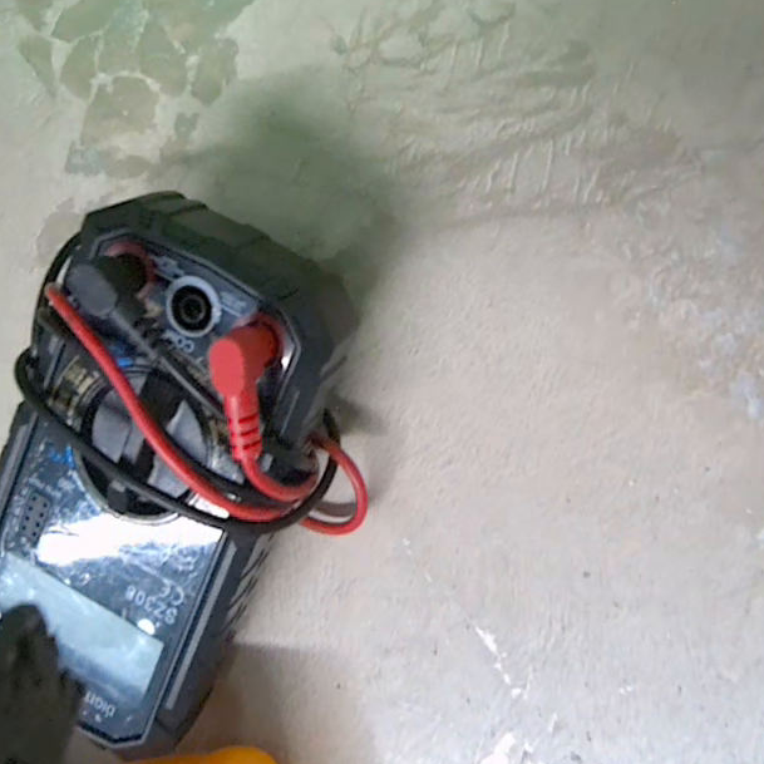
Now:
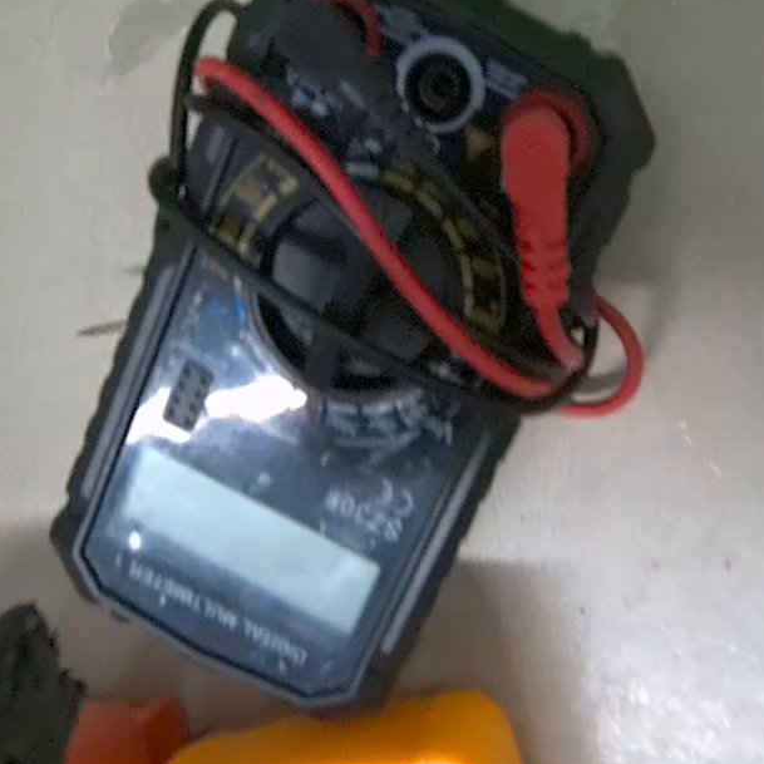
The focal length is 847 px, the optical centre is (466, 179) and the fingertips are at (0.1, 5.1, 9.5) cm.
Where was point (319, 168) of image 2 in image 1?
[105, 367]
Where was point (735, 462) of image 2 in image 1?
[440, 571]
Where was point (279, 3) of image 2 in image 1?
[92, 253]
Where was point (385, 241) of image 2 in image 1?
[147, 415]
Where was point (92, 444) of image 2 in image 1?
out of view
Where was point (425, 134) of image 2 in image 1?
[184, 339]
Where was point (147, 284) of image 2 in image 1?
[11, 436]
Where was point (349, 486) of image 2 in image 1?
[141, 582]
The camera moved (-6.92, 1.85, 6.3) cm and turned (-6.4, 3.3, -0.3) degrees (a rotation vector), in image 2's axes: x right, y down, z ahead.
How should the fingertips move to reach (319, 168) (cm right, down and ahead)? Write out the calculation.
In image 1: (105, 367)
Lens distortion: small
Without the rotation = (105, 367) rotated by (6.4, -3.3, 0.3) degrees = (52, 271)
Shift in x = 52 − 319 = -267 px
Pixels from centre = 52 − 466 = -414 px
Depth = (focal length × move right − pixels from centre × move ahead) / shift = (847 × (-6.92) − (-414) × 6.3) / (-267) = (-5861.24 − (-2608.2)) / (-267) = -3253.04 / (-267) = 12.2 cm
Right of the camera = (x − centre x) × depth / focal length = (319 − 466) × 12.2 / 847 = -2.1 cm
Down from the camera = (y − centre y) × depth / focal length = (168 − 179) × 12.2 / 847 = -0.2 cm
Offset = (right, down, depth) − fingertips = (-2.1, -0.2, 12.2) − (0.1, 5.1, 9.5) = (-2.2, -5.3, 2.7) cm
Is that point where the fingertips would close? no
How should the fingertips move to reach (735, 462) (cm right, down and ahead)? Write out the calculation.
In image 1: (440, 571)
Lens distortion: small
Without the rotation = (440, 571) rotated by (6.4, -3.3, 0.3) degrees = (391, 462)
Shift in x = 391 − 735 = -344 px
Pixels from centre = 391 − 466 = -75 px
Depth = (focal length × move right − pixels from centre × move ahead) / shift = (847 × (-6.92) − (-75) × 6.3) / (-344) = (-5861.24 − (-472.5)) / (-344) = -5388.74 / (-344) = 15.7 cm
Right of the camera ≈ 5.0 cm
Down from the camera ≈ 4.9 cm
Offset = (right, down, depth) − fingertips = (5.0, 4.9, 15.7) − (0.1, 5.1, 9.5) = (4.9, -0.2, 6.2) cm
Is that point where the fingertips would close? no
